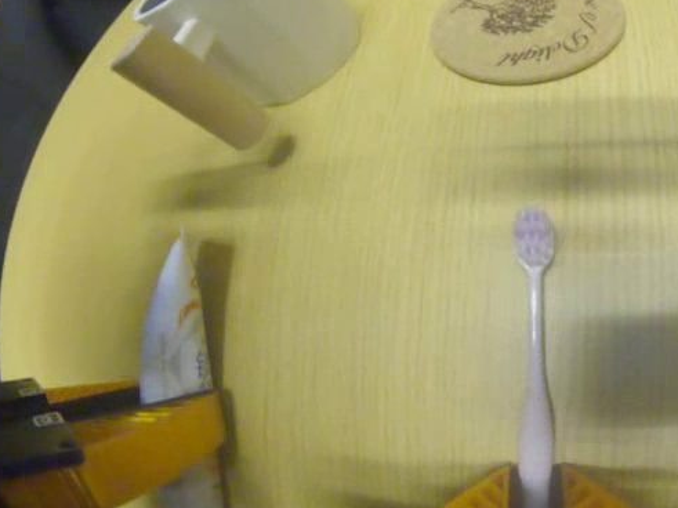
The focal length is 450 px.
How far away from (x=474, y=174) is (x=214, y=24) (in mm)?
136

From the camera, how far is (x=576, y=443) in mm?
114

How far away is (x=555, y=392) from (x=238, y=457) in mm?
150

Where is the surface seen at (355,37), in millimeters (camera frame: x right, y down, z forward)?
(-4, -128, 215)

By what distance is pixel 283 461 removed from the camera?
17.4 cm

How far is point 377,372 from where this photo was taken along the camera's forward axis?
159mm

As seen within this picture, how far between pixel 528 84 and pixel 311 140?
102 mm

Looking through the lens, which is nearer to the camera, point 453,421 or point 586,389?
point 586,389

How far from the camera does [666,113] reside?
4.92 inches

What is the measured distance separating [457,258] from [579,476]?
3.68 inches

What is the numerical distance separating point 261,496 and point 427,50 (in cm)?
24.4

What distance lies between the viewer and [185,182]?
0.26m

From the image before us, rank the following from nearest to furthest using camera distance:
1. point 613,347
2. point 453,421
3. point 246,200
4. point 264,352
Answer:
point 613,347
point 453,421
point 264,352
point 246,200

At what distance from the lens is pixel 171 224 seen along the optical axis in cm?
25.5

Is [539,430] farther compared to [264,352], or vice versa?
[264,352]

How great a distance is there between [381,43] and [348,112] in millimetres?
50

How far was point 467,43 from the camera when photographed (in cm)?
17.8

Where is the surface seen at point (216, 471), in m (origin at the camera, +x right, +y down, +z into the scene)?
(-0.070, 0.109, 0.186)

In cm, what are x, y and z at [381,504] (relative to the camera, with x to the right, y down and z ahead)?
(0.7, 10.6, 14.6)

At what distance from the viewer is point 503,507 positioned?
10.0 centimetres

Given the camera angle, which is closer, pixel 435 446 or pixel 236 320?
pixel 435 446

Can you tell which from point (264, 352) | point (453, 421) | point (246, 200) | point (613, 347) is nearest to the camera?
point (613, 347)

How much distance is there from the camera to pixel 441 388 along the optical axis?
144 mm
